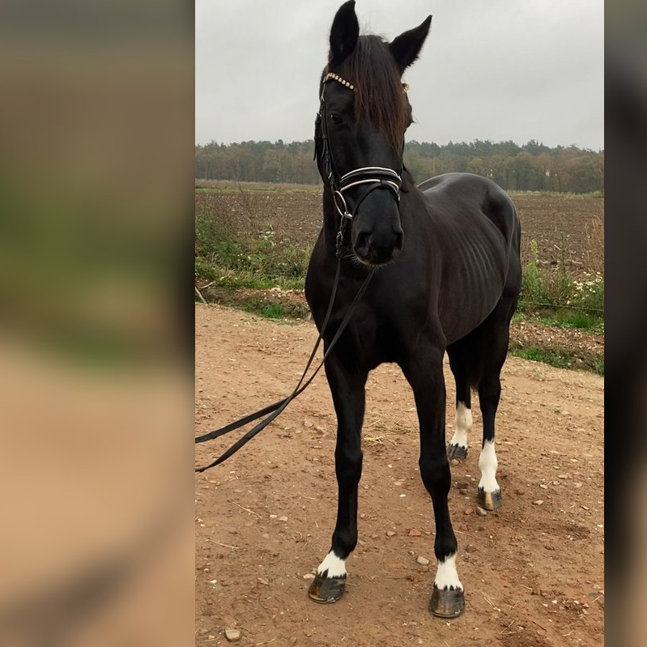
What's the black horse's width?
around 0.71 metres

